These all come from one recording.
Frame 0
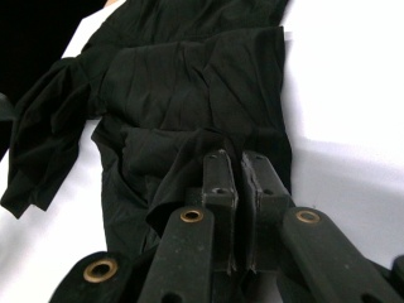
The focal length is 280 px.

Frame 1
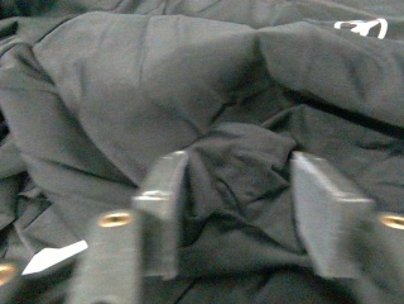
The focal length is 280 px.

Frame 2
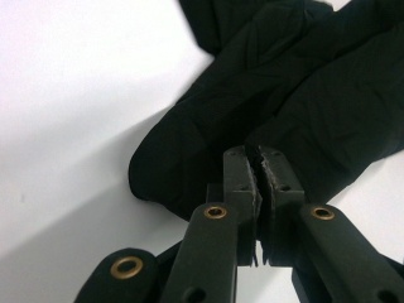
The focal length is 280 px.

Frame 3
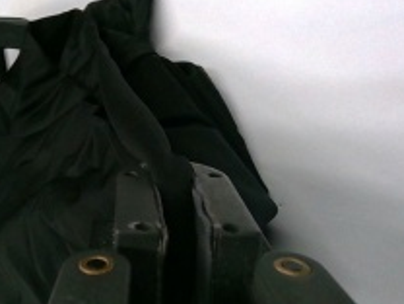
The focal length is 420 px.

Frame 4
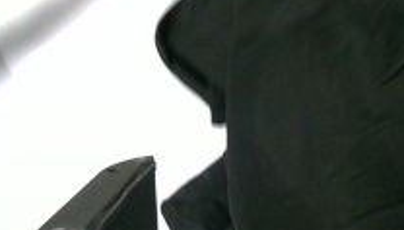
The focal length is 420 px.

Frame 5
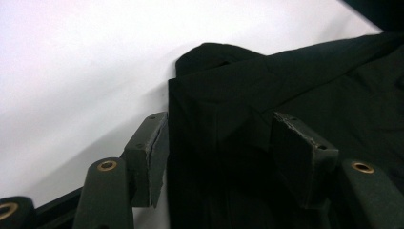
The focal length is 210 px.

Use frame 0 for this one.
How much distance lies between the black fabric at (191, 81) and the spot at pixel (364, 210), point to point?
0.147 m

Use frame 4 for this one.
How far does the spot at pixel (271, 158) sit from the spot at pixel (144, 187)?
0.095 m

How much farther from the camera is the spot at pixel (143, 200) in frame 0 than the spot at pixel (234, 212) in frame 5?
0.095 m

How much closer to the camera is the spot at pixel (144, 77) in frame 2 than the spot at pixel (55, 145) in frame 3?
0.051 m

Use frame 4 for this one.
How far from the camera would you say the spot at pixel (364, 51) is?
0.193 m

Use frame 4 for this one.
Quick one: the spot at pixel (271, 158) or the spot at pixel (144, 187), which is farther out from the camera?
The spot at pixel (271, 158)

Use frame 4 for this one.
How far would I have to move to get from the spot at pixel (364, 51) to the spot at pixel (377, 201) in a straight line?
0.077 m

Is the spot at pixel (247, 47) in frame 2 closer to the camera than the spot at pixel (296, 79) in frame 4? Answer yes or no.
No

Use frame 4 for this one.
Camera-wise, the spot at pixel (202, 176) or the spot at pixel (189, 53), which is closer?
The spot at pixel (202, 176)

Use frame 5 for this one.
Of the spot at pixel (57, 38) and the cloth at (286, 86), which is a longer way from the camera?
The cloth at (286, 86)

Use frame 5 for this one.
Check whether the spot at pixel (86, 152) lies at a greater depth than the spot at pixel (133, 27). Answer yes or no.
No

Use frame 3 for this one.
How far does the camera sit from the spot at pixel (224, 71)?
0.217 m

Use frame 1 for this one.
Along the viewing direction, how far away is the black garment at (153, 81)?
0.106 m

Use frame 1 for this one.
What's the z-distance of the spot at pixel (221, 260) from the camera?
0.088 m

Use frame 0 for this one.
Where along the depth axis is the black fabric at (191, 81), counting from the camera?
0.211 m

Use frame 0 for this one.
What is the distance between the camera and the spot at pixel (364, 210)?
0.111 m

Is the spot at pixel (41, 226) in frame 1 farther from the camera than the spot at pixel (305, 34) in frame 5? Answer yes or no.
No

